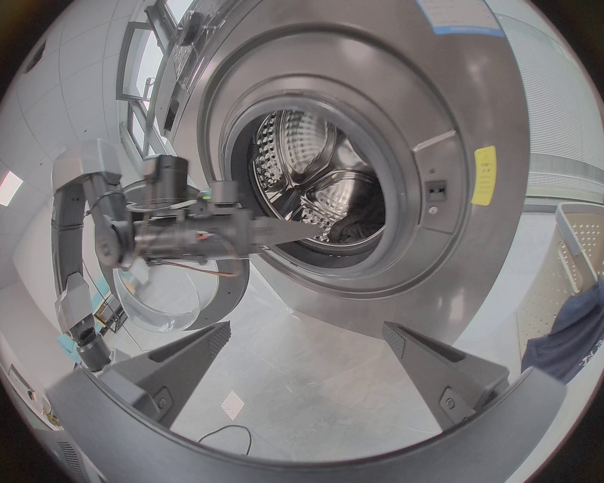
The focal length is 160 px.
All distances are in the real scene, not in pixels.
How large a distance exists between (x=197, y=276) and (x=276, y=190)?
380 millimetres

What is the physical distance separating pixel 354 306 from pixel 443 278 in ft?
0.719

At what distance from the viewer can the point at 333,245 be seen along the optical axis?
0.375 m

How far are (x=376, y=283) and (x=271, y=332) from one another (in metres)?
0.533

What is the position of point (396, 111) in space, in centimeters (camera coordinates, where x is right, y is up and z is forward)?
(8.2, 11.3, 10.7)

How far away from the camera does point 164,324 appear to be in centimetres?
34.0

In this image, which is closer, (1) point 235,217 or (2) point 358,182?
(1) point 235,217

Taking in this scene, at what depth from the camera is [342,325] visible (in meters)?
0.500

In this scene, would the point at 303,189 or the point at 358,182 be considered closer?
the point at 358,182

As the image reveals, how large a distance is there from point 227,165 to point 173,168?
13.2cm

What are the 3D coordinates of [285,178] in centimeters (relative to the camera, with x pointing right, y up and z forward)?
(-6.3, 23.5, 58.2)

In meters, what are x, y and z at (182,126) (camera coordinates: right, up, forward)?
(-0.244, 0.234, 0.243)

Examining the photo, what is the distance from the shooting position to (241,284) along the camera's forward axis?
16.88 inches

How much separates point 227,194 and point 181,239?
0.071 meters

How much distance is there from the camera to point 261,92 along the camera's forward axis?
15.0 centimetres

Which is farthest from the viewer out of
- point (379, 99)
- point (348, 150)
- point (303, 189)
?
point (303, 189)

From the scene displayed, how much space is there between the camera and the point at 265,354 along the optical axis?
54.6cm

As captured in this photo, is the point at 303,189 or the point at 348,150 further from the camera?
the point at 303,189

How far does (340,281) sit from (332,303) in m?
0.112

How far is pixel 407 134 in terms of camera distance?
11.6 cm

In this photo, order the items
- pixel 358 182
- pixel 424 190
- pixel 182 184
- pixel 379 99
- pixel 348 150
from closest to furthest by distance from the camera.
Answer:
pixel 379 99, pixel 424 190, pixel 182 184, pixel 348 150, pixel 358 182

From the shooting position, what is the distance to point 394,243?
0.199m

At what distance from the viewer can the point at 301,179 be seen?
1.873 ft
